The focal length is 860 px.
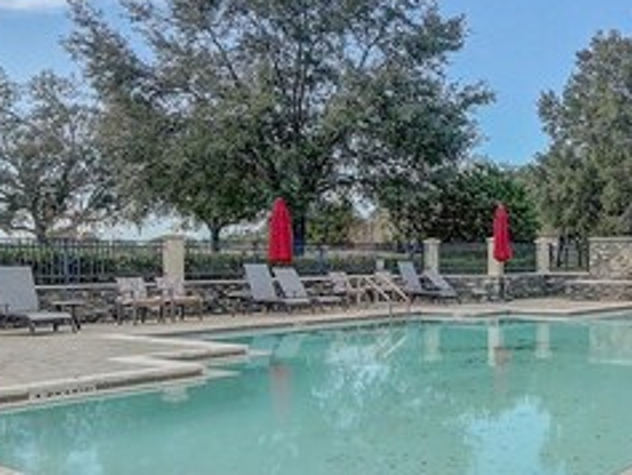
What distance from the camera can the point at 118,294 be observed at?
15.5 meters

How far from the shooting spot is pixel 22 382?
26.8ft

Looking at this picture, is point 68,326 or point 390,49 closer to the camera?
point 68,326

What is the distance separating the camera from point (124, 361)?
960cm

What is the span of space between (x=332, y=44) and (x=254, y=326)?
34.3 ft

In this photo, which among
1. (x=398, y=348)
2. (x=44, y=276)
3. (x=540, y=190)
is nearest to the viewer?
(x=398, y=348)

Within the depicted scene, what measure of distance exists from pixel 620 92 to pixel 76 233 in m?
18.8

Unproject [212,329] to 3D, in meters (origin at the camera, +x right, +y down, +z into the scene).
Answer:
(-1.43, 1.36, 13.48)

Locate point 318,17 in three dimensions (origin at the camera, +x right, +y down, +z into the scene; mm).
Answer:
(176, -5419, 21819)

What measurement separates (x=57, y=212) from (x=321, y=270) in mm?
15444

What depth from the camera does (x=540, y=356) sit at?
36.2ft

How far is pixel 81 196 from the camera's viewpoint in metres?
32.2

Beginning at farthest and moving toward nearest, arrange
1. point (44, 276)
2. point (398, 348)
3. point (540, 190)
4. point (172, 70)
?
point (540, 190) → point (172, 70) → point (44, 276) → point (398, 348)

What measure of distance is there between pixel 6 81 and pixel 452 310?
20.1 m

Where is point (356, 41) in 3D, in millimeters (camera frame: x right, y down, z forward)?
(1102, -4970, 22245)

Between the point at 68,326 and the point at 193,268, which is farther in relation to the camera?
the point at 193,268

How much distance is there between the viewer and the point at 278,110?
71.0 ft

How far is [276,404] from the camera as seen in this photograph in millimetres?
8200

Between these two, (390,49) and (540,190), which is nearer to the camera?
(390,49)

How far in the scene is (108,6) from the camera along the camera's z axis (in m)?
22.1

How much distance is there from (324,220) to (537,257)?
5934mm

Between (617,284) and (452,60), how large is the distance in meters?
7.20

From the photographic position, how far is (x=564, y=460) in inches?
220
